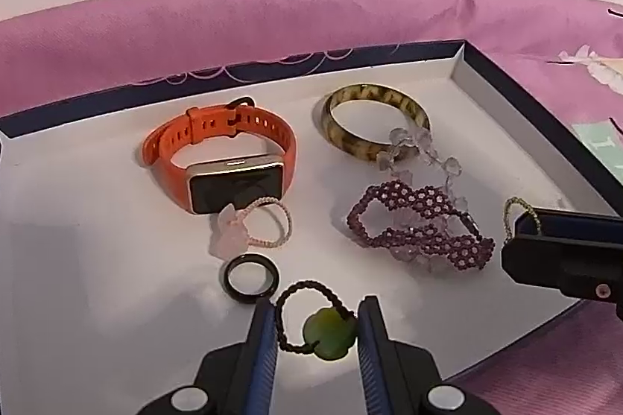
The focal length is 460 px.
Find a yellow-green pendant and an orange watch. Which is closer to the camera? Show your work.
Yellow-green pendant: at (333, 334), depth ≈ 12.2 cm
Orange watch: at (205, 187), depth ≈ 19.0 cm
Compare the depths: 12.2 < 19.0
Answer: yellow-green pendant
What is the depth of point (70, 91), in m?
0.272
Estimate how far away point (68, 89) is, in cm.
27.1
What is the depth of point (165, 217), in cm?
19.7
